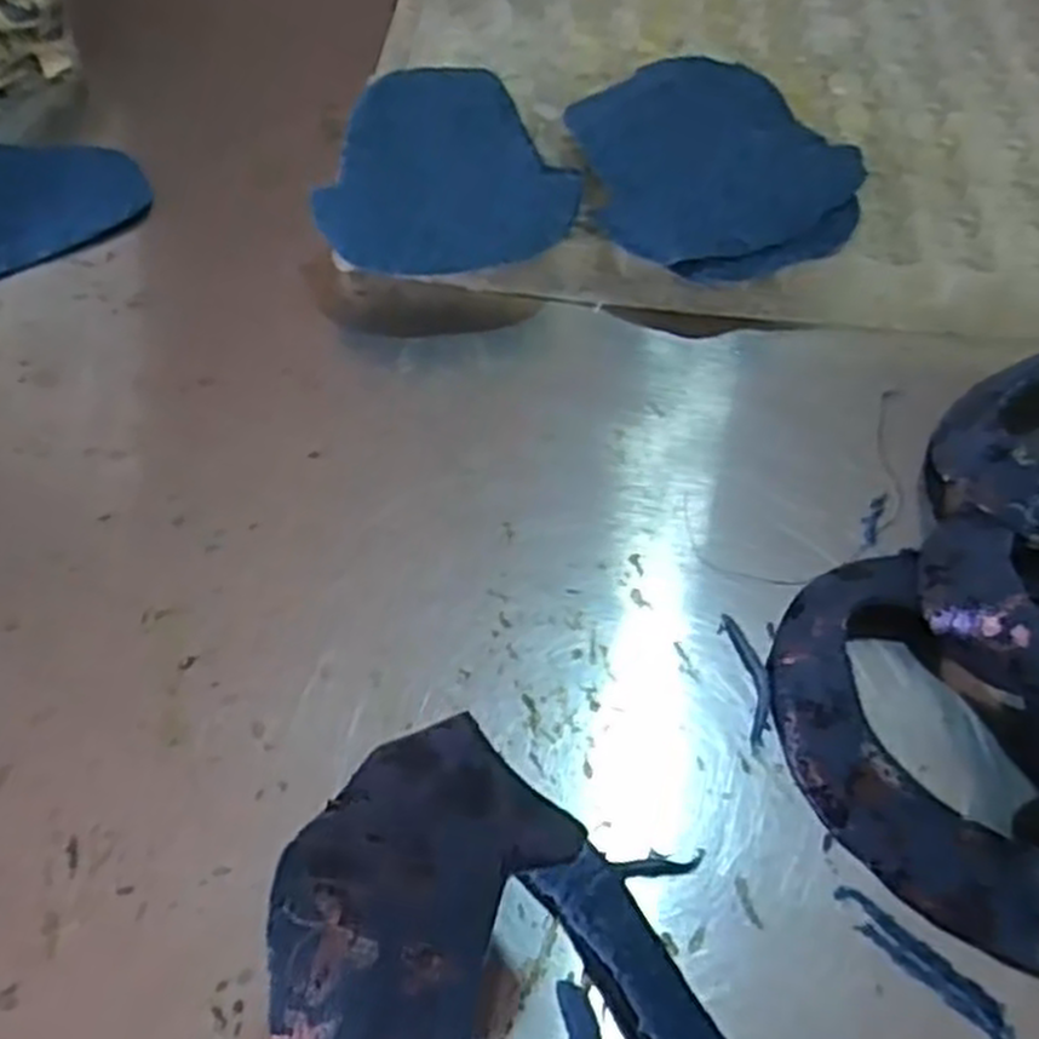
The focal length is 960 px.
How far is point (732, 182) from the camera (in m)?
0.496
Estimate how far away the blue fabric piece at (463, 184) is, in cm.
49.6
